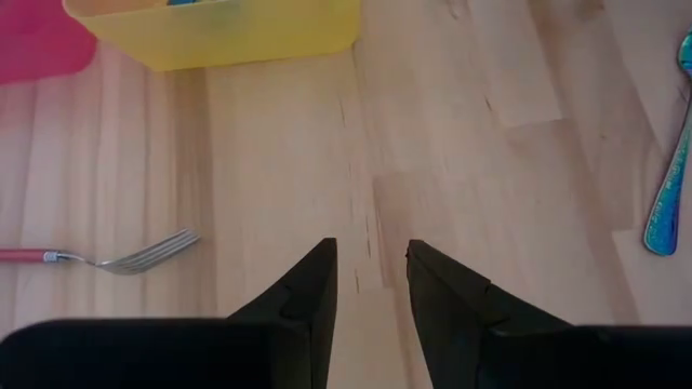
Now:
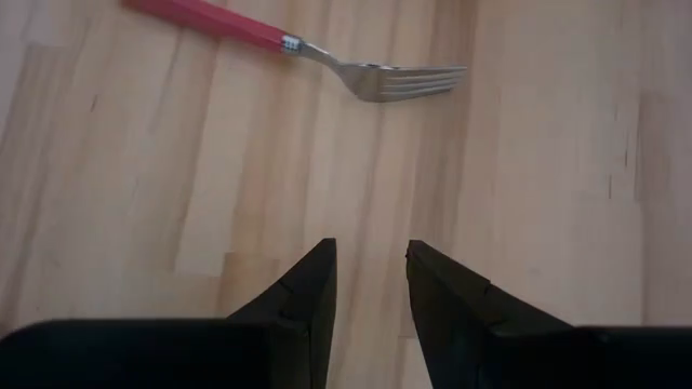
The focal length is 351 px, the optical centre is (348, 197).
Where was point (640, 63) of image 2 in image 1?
[369, 149]
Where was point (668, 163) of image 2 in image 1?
[414, 236]
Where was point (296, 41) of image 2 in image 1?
[55, 254]
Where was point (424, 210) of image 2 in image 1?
hidden
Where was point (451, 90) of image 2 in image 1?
[198, 240]
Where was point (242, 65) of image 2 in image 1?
[35, 279]
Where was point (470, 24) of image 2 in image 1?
[207, 175]
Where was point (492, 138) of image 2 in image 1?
[239, 271]
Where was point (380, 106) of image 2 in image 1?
[142, 274]
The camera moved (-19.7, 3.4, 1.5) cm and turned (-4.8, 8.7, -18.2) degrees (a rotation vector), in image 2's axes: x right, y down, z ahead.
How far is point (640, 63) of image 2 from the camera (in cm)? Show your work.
Match in image 1: (369, 149)
Lens distortion: small
Without the rotation = (369, 149) rotated by (4.8, -8.7, 18.2) degrees = (335, 120)
Shift in x = 335 - 640 = -305 px
Pixels from centre = 335 - 348 = -13 px
Depth = (focal length × move right - pixels from centre × move ahead) / shift = (351 × (-19.7) - (-13) × 1.5) / (-305) = (-6914.7 - (-19.5)) / (-305) = -6895.2 / (-305) = 22.6 cm
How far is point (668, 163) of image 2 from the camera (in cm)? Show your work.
Match in image 1: (414, 236)
Lens distortion: small
Without the rotation = (414, 236) rotated by (4.8, -8.7, 18.2) degrees = (350, 216)
Shift in x = 350 - 668 = -318 px
Pixels from centre = 350 - 348 = 2 px
Depth = (focal length × move right - pixels from centre × move ahead) / shift = (351 × (-19.7) - 2 × 1.5) / (-318) = (-6914.7 - 3) / (-318) = -6917.7 / (-318) = 21.8 cm
